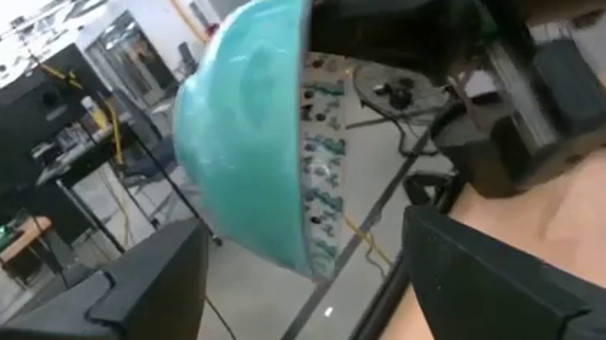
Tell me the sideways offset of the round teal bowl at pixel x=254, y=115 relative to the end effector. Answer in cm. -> 1.1 to the left
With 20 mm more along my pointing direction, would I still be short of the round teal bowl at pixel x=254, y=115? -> Yep
